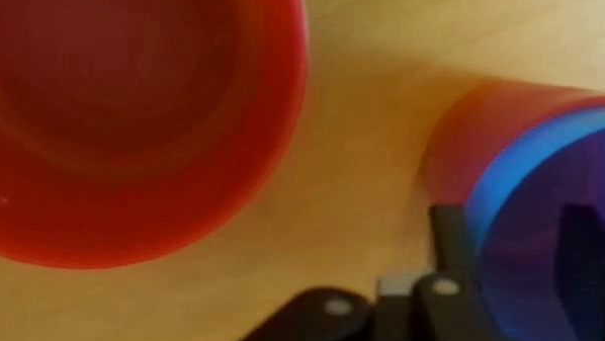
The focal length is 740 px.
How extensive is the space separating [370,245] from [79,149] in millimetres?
103

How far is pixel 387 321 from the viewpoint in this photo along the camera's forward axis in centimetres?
12.4

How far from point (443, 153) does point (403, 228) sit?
0.144 feet

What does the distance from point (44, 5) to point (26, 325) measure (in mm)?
113

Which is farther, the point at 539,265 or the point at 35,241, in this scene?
the point at 539,265

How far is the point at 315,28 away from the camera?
0.797ft

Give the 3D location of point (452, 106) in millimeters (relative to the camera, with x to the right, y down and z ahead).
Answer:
(51, -22, 250)

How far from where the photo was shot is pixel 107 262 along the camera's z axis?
20.6cm

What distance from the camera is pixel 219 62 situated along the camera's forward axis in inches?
9.46

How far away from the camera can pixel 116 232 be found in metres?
0.21

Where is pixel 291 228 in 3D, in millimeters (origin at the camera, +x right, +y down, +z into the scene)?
(-3, 20, 263)

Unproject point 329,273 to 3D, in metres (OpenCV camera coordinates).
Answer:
(0.010, 0.037, 0.269)

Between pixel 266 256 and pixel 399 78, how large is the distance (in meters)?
0.08

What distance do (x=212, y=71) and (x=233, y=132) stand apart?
22 mm

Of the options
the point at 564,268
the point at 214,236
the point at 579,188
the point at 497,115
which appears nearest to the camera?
the point at 564,268

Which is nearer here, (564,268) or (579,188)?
(564,268)

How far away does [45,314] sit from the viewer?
0.891ft

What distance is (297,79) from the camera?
19.3cm

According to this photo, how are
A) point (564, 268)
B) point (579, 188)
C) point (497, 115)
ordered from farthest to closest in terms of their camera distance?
point (579, 188) → point (497, 115) → point (564, 268)

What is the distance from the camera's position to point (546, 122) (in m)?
0.17

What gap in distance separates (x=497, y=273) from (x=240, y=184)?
87mm

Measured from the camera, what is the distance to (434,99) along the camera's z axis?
0.25 meters

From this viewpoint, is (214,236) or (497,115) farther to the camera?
(214,236)
